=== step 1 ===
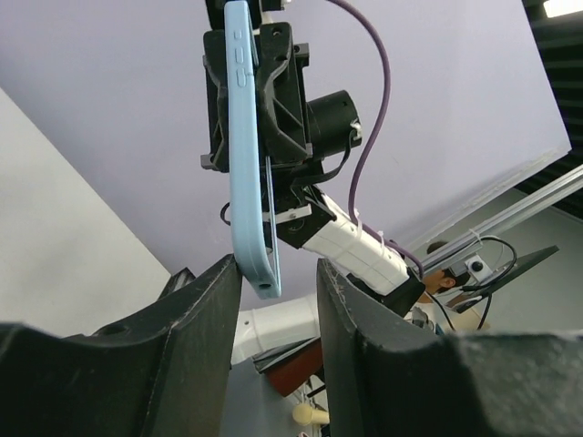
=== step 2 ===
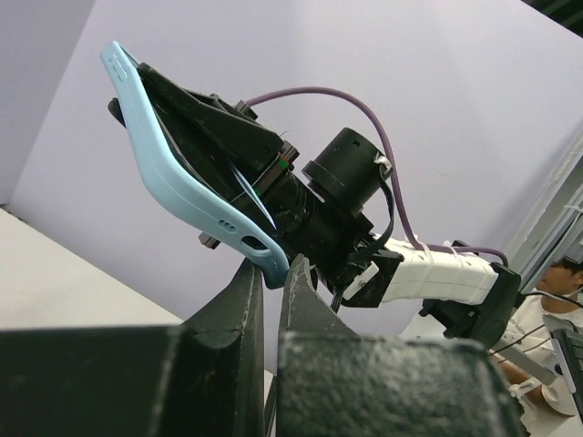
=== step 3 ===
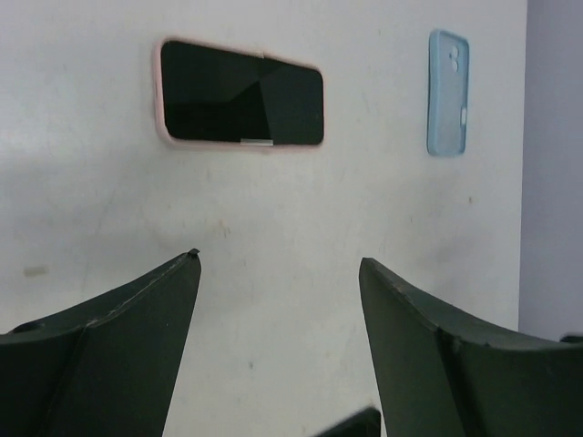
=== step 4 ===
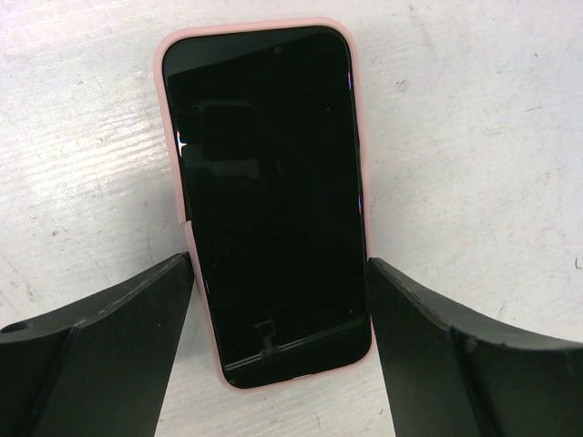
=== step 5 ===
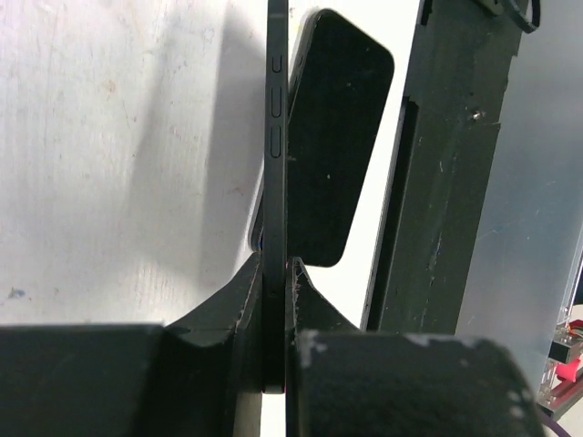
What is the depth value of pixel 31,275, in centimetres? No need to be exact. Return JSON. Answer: {"estimate_cm": 15}
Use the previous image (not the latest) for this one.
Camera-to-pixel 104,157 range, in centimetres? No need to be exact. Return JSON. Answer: {"estimate_cm": 14}
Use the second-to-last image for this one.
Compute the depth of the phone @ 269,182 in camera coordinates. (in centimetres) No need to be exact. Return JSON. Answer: {"estimate_cm": 14}
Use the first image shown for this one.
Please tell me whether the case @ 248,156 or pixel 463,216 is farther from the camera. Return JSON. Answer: {"estimate": "pixel 463,216"}
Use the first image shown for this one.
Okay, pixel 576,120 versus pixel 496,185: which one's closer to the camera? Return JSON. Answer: {"estimate": "pixel 496,185"}
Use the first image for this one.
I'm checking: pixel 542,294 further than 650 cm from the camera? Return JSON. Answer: {"estimate": false}
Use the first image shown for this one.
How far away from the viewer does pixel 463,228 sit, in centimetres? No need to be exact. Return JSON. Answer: {"estimate_cm": 91}
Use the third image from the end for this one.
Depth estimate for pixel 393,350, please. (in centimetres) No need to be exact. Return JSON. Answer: {"estimate_cm": 10}
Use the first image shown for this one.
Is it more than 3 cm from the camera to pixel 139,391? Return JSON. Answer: {"estimate": true}
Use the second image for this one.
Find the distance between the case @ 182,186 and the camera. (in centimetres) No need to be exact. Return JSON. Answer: {"estimate_cm": 10}
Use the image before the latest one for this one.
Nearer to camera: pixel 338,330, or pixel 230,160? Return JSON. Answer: {"estimate": "pixel 230,160"}
